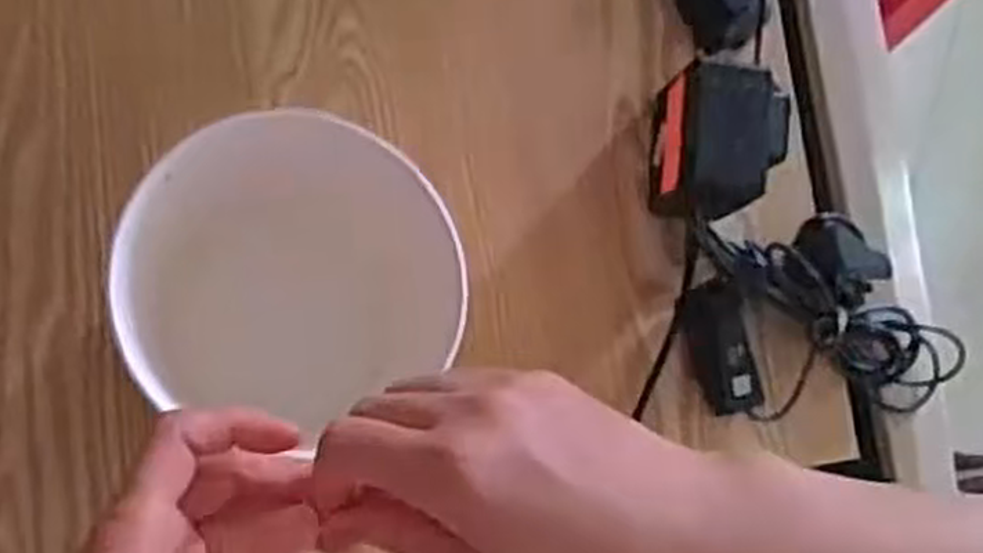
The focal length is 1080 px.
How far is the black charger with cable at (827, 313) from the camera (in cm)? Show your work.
Edge pixels: (651, 364), (966, 349)
Actual size ≈ 18.7 cm
Apparent size = sqrt((966 - 651)^2 + (364 - 349)^2) = 315 px
Distance = focal length * actual size / apparent size = 1080 * 18.7 / 315 = 64.1 cm
